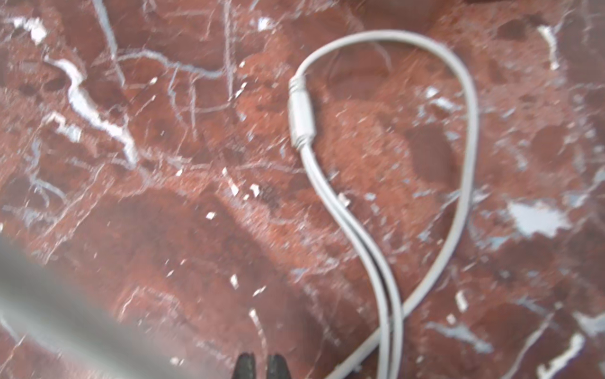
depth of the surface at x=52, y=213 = 16 centimeters.
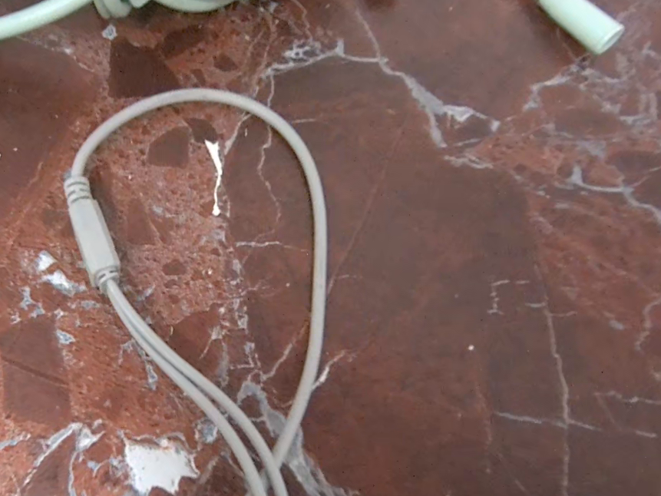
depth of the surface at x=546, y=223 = 20 centimeters.
